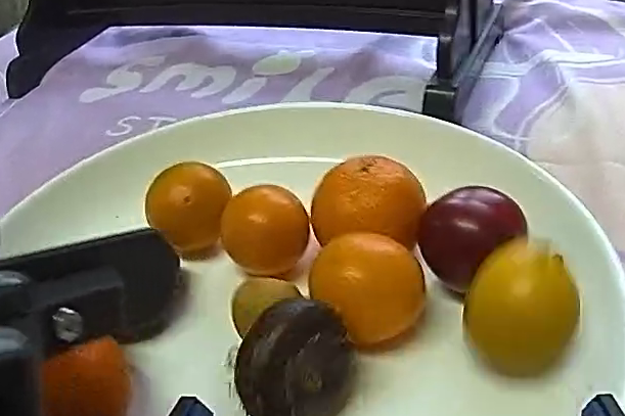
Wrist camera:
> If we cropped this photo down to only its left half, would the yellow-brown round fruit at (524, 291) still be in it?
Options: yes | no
no
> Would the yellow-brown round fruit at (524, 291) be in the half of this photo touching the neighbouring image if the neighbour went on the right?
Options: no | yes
yes
